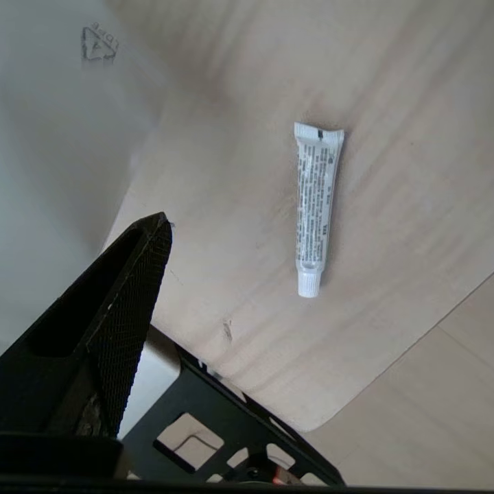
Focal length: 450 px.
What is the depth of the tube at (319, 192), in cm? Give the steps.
True size ≈ 6.9 cm
Endpoints: (319, 127), (319, 289)
Size in the image = 289 - 127 = 162 px
Depth = focal length * true size / size in the image = 450 * 6.9 / 162 = 19.2 cm
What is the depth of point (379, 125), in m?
0.175
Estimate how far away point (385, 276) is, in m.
0.193
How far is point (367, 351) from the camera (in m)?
0.206
